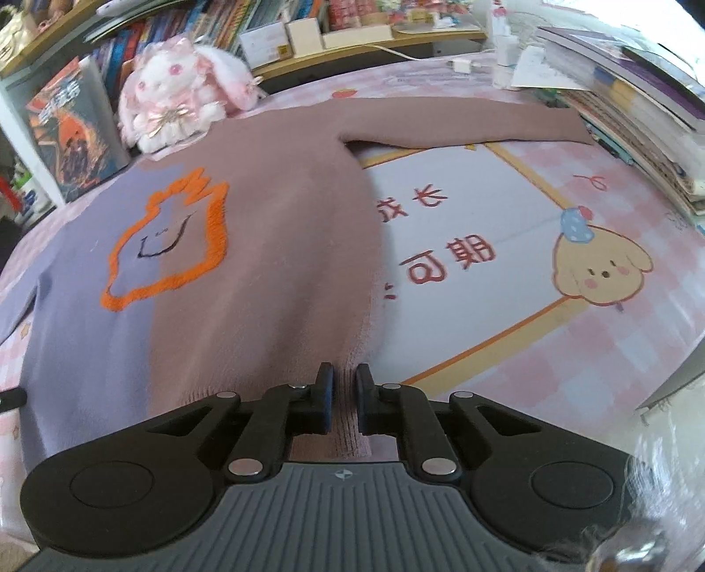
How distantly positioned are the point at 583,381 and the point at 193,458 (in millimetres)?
183

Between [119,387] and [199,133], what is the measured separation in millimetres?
402

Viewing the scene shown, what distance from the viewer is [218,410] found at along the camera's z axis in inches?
3.05

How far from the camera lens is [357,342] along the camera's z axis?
160 mm

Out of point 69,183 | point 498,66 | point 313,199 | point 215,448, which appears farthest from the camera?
point 69,183

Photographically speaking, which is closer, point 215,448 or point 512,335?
point 215,448

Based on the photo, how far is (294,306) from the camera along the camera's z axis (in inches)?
6.84

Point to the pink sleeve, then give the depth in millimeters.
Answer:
(463, 123), 299 millimeters

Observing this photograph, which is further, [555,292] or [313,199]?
[313,199]

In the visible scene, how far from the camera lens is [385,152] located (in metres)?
0.291

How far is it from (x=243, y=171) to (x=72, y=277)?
23.3 centimetres

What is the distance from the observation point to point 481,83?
1.227ft

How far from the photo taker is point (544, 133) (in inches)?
10.84

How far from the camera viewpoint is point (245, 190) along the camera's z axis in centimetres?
27.6

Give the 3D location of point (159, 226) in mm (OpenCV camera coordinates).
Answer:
(-173, -63, 276)

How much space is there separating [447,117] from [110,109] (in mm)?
535

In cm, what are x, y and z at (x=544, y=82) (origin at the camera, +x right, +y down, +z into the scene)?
(23.8, -24.5, 27.0)

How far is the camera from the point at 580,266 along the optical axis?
7.05 inches
